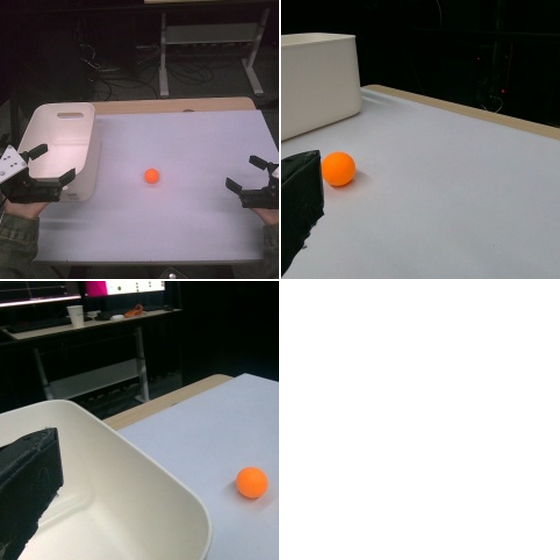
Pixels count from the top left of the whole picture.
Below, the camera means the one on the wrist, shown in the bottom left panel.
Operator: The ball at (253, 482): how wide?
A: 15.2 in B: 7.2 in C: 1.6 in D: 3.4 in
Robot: C: 1.6 in
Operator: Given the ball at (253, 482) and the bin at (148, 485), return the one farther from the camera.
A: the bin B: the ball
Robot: B: the ball
